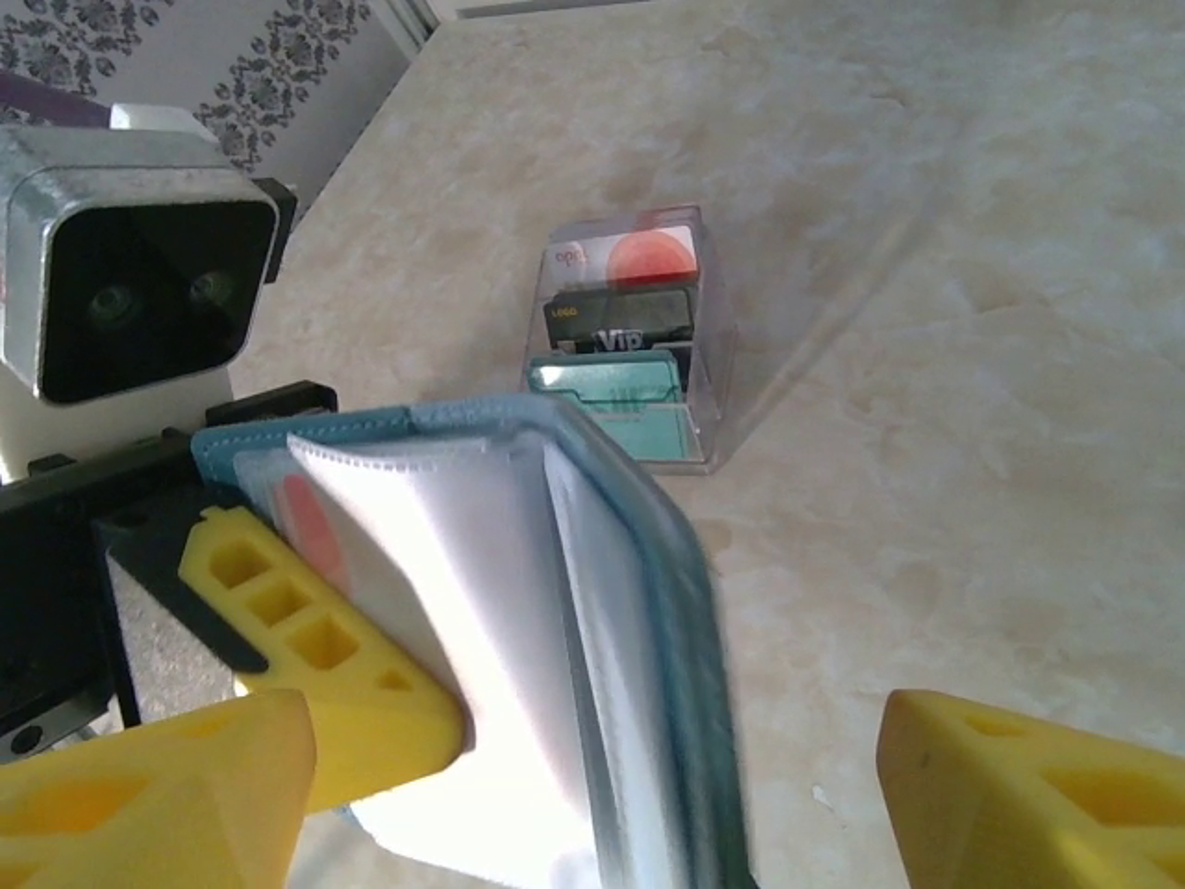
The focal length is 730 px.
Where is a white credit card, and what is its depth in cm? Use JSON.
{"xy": [652, 254], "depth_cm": 38.3}
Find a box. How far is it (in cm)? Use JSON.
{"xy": [632, 341], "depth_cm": 39.5}
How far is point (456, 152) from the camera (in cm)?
63.6
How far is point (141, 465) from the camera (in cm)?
14.8
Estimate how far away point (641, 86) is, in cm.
56.7
